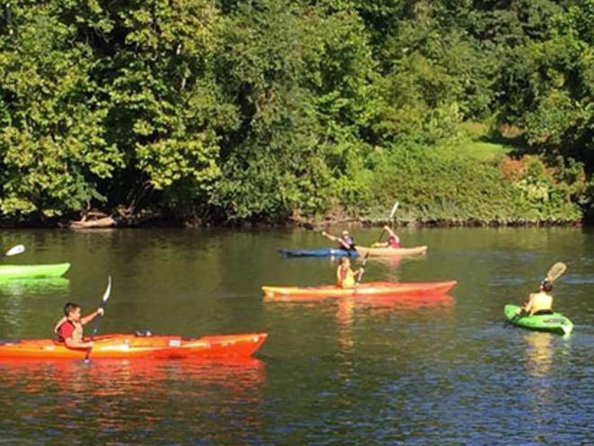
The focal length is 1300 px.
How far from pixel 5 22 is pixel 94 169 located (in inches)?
320

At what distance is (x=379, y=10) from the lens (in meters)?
72.5

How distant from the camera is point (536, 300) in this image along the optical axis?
34.3 m

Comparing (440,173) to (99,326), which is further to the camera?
(440,173)

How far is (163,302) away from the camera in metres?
39.0

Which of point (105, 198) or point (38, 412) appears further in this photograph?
point (105, 198)

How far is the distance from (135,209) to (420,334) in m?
33.8

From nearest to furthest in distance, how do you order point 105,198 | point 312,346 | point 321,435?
point 321,435
point 312,346
point 105,198

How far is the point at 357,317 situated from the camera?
36.7 meters

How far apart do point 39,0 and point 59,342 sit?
118 feet

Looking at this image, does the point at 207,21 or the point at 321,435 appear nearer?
the point at 321,435

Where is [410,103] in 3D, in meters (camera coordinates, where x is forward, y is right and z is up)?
(72.24, 6.31, 6.63)

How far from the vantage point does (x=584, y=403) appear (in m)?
26.6

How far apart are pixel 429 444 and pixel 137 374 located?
8.14 meters

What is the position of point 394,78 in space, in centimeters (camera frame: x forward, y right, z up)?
(7244, 542, 806)

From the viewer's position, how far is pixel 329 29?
65.1 m

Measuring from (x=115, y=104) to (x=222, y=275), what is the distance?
2029 cm

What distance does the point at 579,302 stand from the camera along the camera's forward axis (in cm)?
3912

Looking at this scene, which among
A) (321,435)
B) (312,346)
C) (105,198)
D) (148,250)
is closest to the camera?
(321,435)

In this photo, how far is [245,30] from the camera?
200 ft

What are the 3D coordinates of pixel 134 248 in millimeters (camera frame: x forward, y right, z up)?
(53761, -6723, -1059)

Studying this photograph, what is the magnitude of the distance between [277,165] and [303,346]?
101ft

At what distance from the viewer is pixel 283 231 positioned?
62547mm
